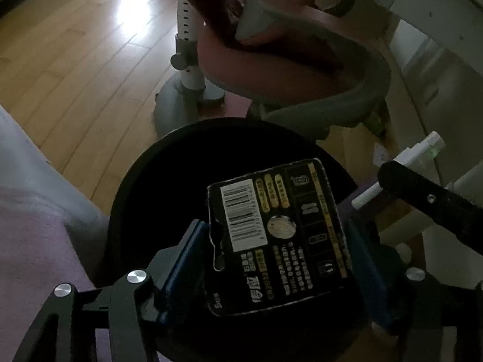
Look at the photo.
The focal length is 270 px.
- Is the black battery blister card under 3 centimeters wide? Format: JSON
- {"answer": false}
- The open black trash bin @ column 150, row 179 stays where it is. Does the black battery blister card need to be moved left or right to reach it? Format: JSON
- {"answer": "left"}
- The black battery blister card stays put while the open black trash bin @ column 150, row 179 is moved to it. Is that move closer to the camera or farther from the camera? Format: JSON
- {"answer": "closer"}
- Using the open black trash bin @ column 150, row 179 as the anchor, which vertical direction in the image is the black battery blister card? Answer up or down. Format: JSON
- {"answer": "down"}
